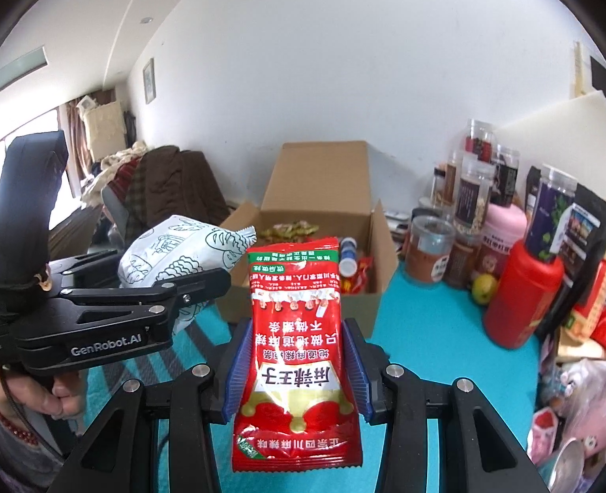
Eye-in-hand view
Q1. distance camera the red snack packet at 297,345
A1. approx. 11.0 centimeters

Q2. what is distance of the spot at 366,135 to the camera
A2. approx. 57.7 centimeters

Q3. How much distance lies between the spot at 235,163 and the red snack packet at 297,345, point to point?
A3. approx. 104.7 centimeters

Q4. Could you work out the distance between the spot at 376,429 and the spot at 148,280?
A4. approx. 26.3 centimeters

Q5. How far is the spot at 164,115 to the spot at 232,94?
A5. approx. 96.9 centimeters

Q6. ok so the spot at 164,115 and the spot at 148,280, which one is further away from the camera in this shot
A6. the spot at 164,115

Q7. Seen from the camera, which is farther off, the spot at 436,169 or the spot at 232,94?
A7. the spot at 232,94

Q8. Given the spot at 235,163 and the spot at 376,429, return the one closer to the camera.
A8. the spot at 376,429

